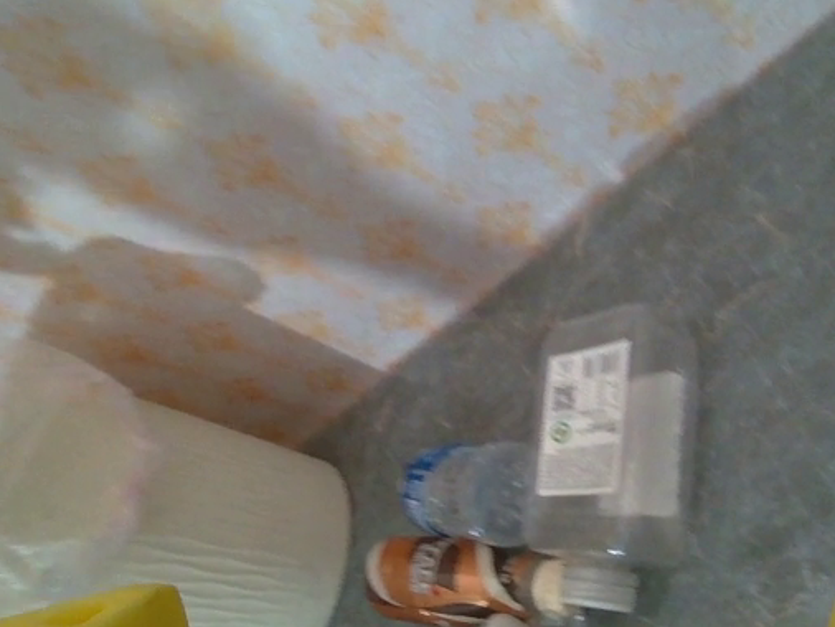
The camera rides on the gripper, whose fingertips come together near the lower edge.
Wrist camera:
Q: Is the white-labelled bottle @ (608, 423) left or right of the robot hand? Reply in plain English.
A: Right, judging by the image.
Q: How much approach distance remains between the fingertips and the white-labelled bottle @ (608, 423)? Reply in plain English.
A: The white-labelled bottle @ (608, 423): 23.1 cm.
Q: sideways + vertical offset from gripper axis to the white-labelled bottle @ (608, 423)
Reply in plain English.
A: The gripper should go 5.5 cm right and 10.5 cm down.
